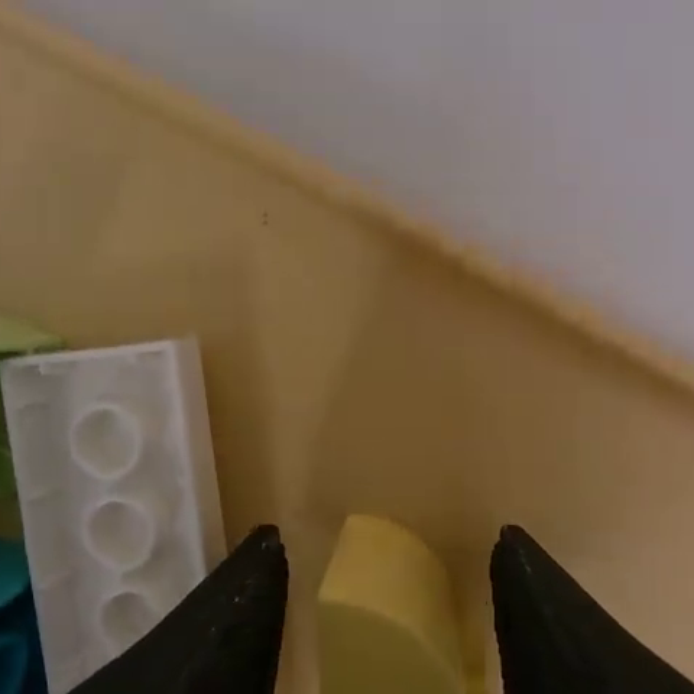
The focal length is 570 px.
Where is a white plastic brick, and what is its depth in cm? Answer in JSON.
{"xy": [119, 492], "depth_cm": 9.4}
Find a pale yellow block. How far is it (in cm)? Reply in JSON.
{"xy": [385, 609], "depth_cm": 7.5}
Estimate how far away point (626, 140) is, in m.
0.096
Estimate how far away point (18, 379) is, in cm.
9.4
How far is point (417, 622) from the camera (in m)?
0.076
